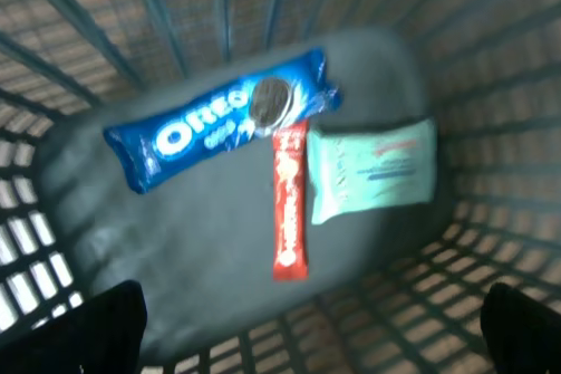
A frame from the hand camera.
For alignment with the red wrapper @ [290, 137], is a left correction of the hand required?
Yes

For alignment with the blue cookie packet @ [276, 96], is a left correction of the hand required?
Yes

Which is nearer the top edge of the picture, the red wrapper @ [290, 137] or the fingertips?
The red wrapper @ [290, 137]

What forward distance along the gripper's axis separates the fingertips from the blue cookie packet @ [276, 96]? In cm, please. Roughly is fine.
~24 centimeters

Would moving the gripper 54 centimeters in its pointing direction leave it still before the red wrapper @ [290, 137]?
No

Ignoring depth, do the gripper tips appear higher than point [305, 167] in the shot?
No

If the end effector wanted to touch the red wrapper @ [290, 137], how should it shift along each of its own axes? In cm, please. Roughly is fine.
2 centimeters left / 5 centimeters down / 25 centimeters forward

